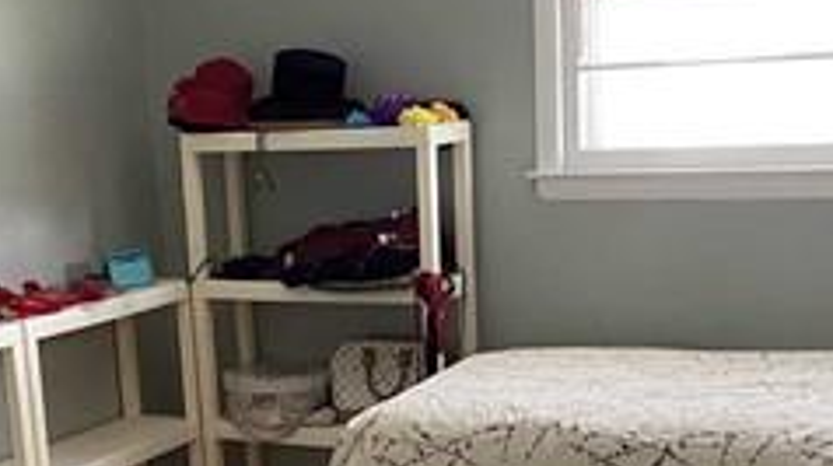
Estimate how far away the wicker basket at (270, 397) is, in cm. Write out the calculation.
Endpoints: (223, 399), (331, 403)
Actual size: about 27.8 cm
Apparent size = sqrt((331 - 223)^2 + (403 - 399)^2) = 108 px
Focal length: about 1660 px
Depth = focal length * actual size / apparent size = 1660 * 27.8 / 108 = 427.3 cm
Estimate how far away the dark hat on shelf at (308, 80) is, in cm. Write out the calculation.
Endpoints: (253, 107), (351, 107)
Actual size: about 24.5 cm
Apparent size = 351 - 253 = 98 px
Depth = focal length * actual size / apparent size = 1660 * 24.5 / 98 = 415.0 cm
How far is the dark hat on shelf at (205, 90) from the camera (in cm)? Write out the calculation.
Endpoints: (167, 97), (255, 97)
Actual size: about 22.2 cm
Apparent size = 255 - 167 = 88 px
Depth = focal length * actual size / apparent size = 1660 * 22.2 / 88 = 418.8 cm
